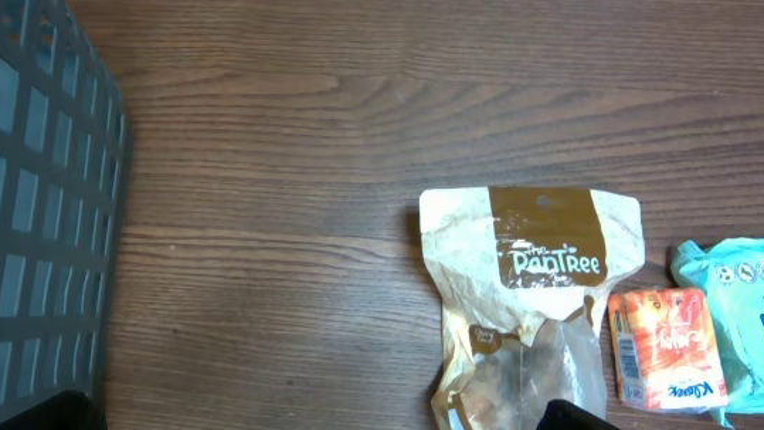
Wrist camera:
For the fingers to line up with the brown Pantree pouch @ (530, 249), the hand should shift 0.128 m to the right.
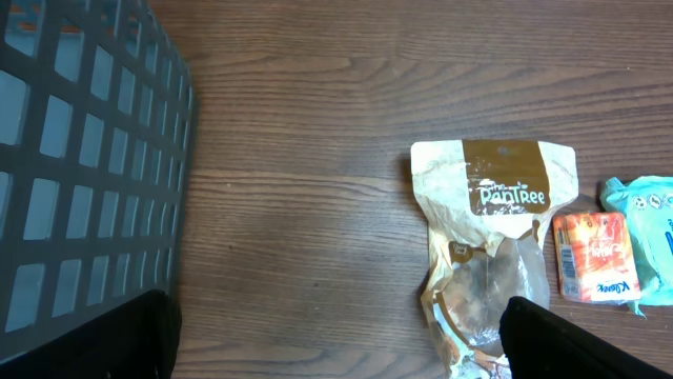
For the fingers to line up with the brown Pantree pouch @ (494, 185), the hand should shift 0.127 m to the right.
